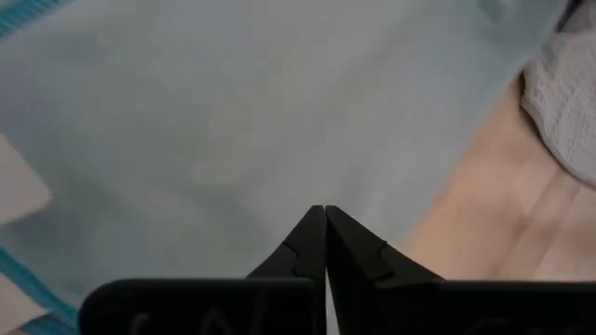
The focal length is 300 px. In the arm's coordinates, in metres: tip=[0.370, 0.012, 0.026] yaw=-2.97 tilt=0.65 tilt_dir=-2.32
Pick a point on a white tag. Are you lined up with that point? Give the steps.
White tag: pixel (25, 195)
Where the gripper would land, going straight down: (282, 213)
Offset right in the image ≈ -0.092 m
Offset up in the image ≈ 0.011 m
Image right, in the arm's axes = (cos(yaw), sin(yaw)) = (cos(-2.97), sin(-2.97)) = (-0.985, -0.171)
Image up, in the arm's axes = (-sin(yaw), cos(yaw)) = (0.171, -0.985)
Move = offset right × image right + offset up × image up = -0.092 × (-0.985, -0.171) + 0.011 × (0.171, -0.985) = (0.093, 0.005) m
Target = tip + move = (0.370, 0.012) + (0.093, 0.005) = (0.463, 0.017) m
Length of the move = √(0.093² + 0.005²) = 0.093 m
Lined up (within 0.02 m)? 0.093 ≥ 0.02, so no
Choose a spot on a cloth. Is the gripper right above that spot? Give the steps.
Cloth: pixel (560, 73)
Where the gripper would land, going straight down: (282, 213)
Offset right in the image ≈ 0.229 m
Offset up in the image ≈ 0.096 m
Image right, in the arm's axes = (cos(yaw), sin(yaw)) = (cos(-2.97), sin(-2.97)) = (-0.985, -0.171)
Image up, in the arm's axes = (-sin(yaw), cos(yaw)) = (0.171, -0.985)
Move = offset right × image right + offset up × image up = 0.229 × (-0.985, -0.171) + 0.096 × (0.171, -0.985) = (-0.209, -0.134) m
Target = tip + move = (0.370, 0.012) + (-0.209, -0.134) = (0.161, -0.122) m
Length of the move = √((-0.209)² + (-0.134)²) = 0.248 m
Lined up (within 0.02 m)? 0.248 ≥ 0.02, so no
